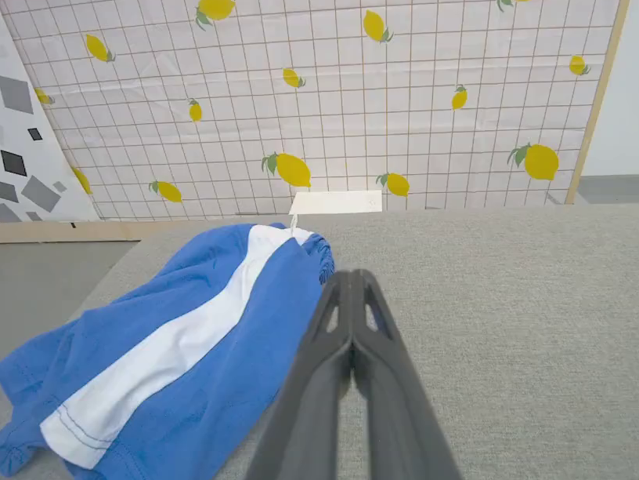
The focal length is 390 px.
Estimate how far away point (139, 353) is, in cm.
23.7
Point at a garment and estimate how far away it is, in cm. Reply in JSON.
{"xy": [140, 389], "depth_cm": 22.9}
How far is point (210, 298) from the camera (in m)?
0.287
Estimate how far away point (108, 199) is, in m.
1.051
